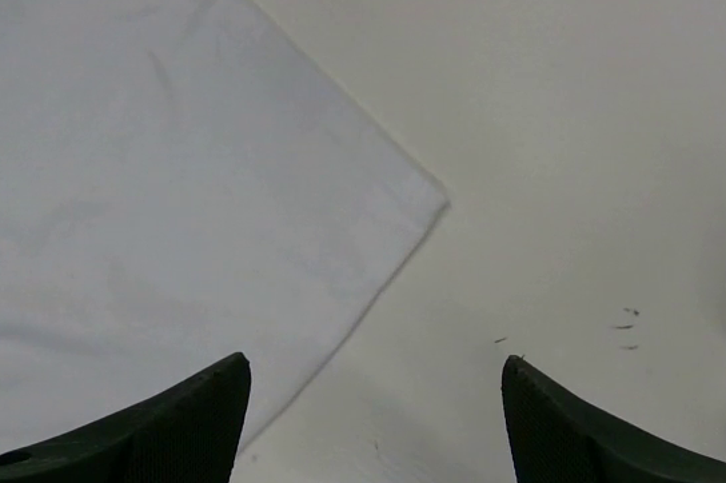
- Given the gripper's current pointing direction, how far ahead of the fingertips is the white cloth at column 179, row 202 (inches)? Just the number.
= 5.7
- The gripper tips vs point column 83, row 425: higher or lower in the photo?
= higher
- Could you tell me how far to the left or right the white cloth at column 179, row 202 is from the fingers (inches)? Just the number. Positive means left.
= 4.5
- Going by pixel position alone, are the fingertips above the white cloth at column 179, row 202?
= no
